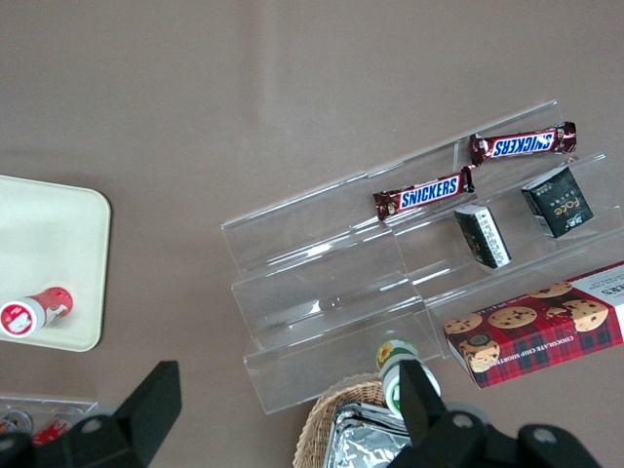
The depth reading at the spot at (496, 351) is 14.9 inches.
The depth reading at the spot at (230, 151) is 22.5 inches.
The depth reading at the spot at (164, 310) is 23.7 inches.
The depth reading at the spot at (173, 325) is 23.8 inches.
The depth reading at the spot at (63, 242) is 23.3 inches.
